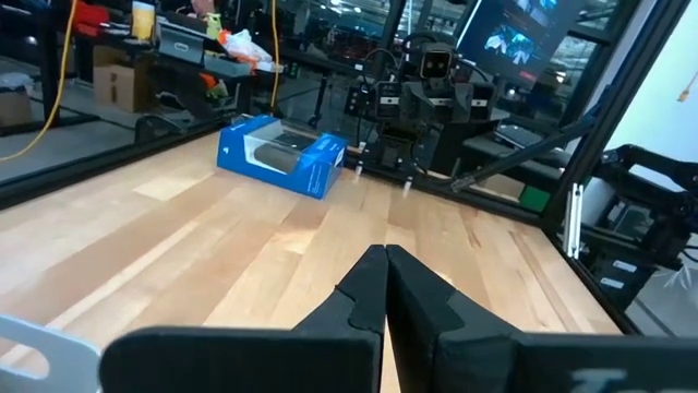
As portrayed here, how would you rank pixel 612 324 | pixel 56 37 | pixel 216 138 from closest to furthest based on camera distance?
pixel 612 324 → pixel 216 138 → pixel 56 37

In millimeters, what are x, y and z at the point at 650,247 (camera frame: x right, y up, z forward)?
(634, -100, 741)

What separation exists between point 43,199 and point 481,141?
1.10 meters

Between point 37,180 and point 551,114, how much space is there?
158.94 inches

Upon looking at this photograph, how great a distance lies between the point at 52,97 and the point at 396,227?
9.463 ft

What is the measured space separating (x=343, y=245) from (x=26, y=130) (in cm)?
292.7

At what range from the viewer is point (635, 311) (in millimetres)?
2451

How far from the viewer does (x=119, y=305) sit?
282 millimetres

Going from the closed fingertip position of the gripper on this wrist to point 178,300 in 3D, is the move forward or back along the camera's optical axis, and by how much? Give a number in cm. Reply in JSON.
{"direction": "forward", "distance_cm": 19.4}

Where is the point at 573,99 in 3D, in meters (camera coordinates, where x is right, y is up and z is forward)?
(2.248, 1.018, 3.558)

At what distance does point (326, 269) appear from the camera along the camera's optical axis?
0.41 metres

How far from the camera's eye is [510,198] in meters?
0.88

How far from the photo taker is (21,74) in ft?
8.31

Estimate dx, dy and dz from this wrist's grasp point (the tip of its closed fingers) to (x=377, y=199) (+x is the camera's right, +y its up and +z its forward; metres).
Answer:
(0.037, 0.020, 0.539)

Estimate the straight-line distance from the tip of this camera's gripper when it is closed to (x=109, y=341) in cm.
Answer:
24.7

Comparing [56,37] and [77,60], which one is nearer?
[56,37]

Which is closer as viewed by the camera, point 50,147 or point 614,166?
point 614,166

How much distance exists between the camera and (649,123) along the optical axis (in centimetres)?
275.4

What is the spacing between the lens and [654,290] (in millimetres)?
2881

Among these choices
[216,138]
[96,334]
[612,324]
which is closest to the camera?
[96,334]

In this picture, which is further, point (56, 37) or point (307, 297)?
point (56, 37)

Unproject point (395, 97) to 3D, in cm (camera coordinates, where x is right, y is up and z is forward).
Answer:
(6.8, 16.1, 55.5)

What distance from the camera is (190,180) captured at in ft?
1.68

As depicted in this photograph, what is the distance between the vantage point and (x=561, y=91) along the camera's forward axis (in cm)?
348.3

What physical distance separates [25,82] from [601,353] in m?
3.42

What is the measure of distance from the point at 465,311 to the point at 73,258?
0.37 metres

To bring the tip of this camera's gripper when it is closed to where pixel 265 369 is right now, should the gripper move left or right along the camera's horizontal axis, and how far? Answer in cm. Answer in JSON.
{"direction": "left", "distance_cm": 1.9}
